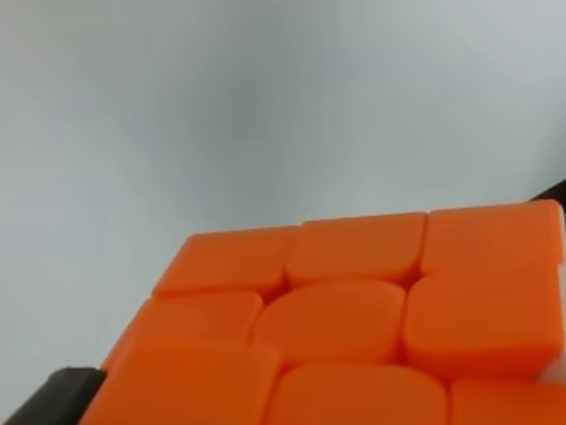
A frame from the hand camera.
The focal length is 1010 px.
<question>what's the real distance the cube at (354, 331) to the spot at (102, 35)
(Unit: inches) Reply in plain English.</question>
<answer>From the cube at (354, 331) to the spot at (102, 35) it is 11.1 in.</answer>
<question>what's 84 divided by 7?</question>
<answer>12</answer>
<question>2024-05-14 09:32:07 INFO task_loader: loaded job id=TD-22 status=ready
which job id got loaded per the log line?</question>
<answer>The loaded job id is TD-22.</answer>
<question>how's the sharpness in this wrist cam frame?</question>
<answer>It's a bit soft, with edges slightly blurred, especially close to the camera.</answer>
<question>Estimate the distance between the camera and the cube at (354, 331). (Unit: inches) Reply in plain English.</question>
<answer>The estimated depth of the cube at (354, 331) from the camera is 4.4 in.</answer>
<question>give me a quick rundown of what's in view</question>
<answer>An orange-faced puzzle cube fills the lower part of the frame, very close to the camera. Behind it is a plain pale grey surface. Small dark parts, likely gripper tips, show at the lower left and right edges.</answer>
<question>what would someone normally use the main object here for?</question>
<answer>Twisting and solving as a puzzle</answer>
